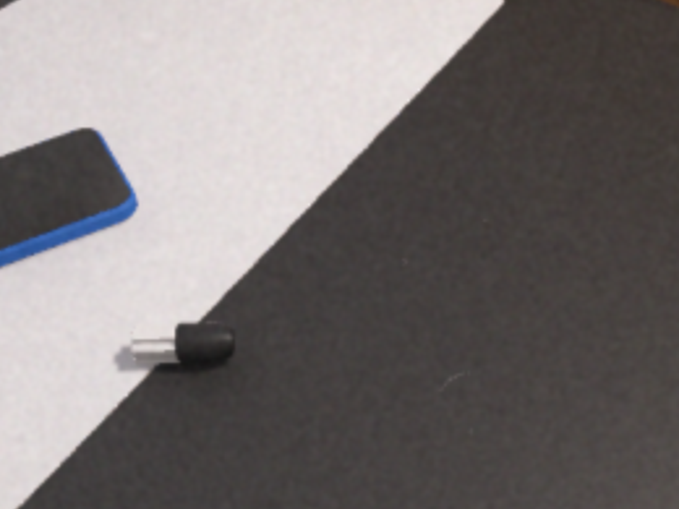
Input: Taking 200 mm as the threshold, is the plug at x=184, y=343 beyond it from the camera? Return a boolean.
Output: true
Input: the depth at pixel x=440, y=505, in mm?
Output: ~210 mm
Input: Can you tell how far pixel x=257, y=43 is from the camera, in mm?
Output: ~422 mm
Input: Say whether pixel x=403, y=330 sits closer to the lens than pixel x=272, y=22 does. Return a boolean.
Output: true
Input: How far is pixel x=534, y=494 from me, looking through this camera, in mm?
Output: ~212 mm
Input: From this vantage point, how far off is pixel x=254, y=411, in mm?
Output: ~236 mm
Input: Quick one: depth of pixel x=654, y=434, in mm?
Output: ~225 mm
